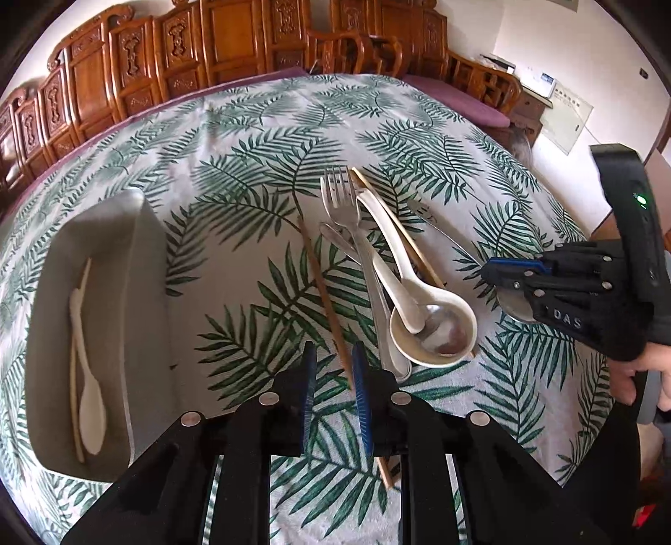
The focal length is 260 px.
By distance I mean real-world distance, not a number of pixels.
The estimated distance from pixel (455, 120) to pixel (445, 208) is 31.9 cm.
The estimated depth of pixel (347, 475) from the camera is 11.7 cm.
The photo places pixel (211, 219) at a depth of 20.6 cm.
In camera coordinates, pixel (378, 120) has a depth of 33.5 cm.
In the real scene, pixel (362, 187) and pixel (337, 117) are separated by 18.5 cm, point to point.
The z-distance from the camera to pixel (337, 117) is 33.0 cm.
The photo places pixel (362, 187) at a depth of 23.8 cm.
